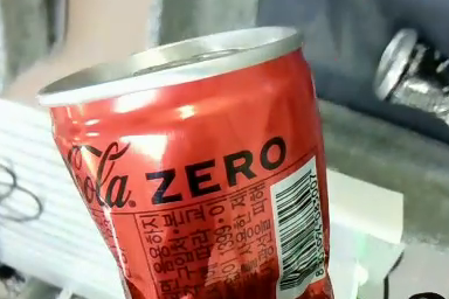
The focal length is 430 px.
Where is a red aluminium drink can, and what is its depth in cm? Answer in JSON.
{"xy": [190, 140], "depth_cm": 7.4}
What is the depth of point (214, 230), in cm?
8.0
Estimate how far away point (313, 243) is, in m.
0.09
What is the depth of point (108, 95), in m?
0.07
